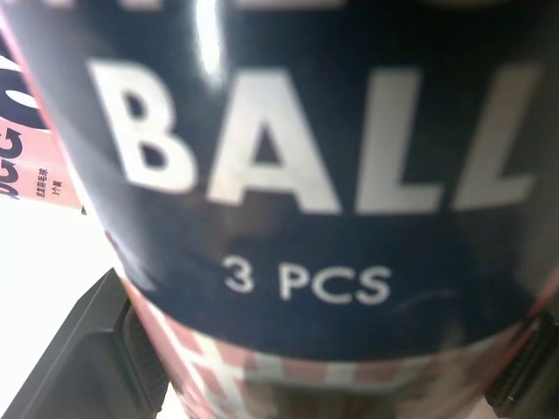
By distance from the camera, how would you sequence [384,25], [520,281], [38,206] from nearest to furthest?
[384,25] < [520,281] < [38,206]

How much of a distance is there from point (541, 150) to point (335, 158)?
2.8cm

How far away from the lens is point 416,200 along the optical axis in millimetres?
47

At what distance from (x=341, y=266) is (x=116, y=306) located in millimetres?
41

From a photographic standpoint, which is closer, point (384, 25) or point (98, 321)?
point (384, 25)

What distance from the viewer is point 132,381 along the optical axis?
6.3 cm

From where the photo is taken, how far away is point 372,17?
36 mm

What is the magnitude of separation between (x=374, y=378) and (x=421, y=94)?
0.168 feet

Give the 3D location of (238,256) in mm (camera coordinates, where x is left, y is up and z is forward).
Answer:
(6, -7, 54)

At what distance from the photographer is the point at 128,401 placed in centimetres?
6.3

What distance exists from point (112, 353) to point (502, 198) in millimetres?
68

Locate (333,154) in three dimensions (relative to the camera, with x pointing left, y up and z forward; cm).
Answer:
(-0.7, 0.7, 4.4)

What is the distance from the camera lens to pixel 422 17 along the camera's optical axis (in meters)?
0.04

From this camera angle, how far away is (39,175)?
0.435ft

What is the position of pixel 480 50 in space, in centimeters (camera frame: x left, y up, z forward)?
(-2.2, 1.7, 3.7)

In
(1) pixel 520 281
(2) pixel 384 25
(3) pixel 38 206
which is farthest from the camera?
(3) pixel 38 206

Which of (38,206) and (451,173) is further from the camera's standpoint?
(38,206)

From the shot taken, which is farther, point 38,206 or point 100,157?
point 38,206

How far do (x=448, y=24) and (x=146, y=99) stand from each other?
3.8 centimetres

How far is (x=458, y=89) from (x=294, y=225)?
2.7cm

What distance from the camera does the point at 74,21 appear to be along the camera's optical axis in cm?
4.4

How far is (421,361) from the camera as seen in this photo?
0.203ft

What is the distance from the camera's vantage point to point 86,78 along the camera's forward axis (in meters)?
0.05
